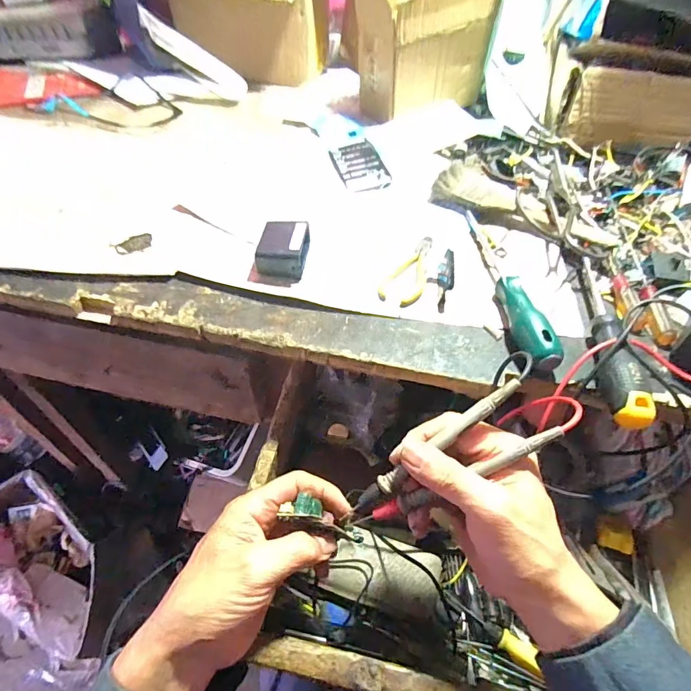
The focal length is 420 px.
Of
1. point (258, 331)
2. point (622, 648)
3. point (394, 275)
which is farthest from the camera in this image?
point (394, 275)

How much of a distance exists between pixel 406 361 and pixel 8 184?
48.8 cm

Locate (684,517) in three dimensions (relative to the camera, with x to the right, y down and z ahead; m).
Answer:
(0.301, 0.153, 0.375)

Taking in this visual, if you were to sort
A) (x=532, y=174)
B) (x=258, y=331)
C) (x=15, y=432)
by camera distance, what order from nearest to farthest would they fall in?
(x=258, y=331)
(x=532, y=174)
(x=15, y=432)

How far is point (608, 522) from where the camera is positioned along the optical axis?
0.41 meters

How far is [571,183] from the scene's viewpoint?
48.7 cm

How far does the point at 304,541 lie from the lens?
0.28 metres

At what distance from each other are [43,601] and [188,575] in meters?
0.81

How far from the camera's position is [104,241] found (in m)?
0.41

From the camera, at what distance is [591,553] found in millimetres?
373

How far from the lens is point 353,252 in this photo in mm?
410

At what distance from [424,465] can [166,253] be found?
30.9 centimetres

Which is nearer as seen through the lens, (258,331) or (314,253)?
(258,331)

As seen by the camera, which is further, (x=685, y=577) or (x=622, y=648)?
(x=685, y=577)

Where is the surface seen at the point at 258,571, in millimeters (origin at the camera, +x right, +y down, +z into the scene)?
(-53, 139, 258)

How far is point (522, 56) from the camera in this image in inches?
26.43

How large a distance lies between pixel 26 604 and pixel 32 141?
0.78m

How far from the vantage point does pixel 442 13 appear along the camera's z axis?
47.7 centimetres

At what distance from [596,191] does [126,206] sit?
0.52 meters

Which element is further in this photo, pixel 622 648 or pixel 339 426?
pixel 339 426

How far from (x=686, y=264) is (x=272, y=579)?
454 millimetres

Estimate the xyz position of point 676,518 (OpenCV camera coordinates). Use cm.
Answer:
(30.0, 15.7, 38.3)

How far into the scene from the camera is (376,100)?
0.56 meters
